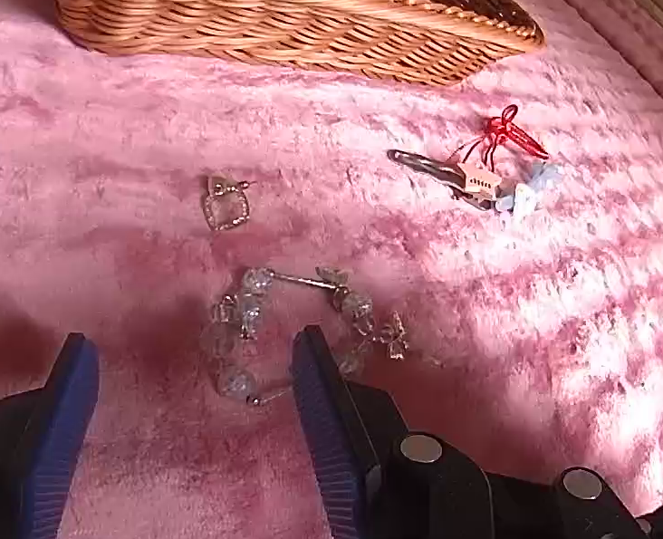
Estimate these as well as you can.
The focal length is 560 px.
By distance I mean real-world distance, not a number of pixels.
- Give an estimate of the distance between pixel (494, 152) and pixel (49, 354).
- 24.6 cm
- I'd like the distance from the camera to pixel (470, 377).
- 19.1 cm
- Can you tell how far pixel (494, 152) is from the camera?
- 29.4 cm
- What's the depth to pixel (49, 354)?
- 12.9 cm
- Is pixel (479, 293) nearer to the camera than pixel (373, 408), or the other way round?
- pixel (373, 408)
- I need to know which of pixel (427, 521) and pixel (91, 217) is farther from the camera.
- pixel (91, 217)
